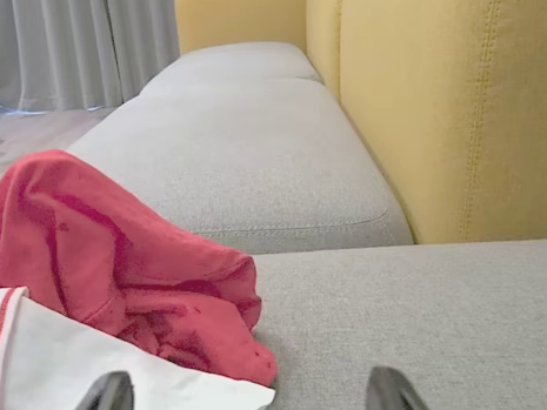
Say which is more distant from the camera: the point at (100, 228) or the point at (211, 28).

point at (211, 28)

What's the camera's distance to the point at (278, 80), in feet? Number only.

4.8

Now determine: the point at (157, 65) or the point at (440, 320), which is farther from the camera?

point at (157, 65)

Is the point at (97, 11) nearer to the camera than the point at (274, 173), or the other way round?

point at (274, 173)

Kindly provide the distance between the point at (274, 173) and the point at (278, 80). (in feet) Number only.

2.5

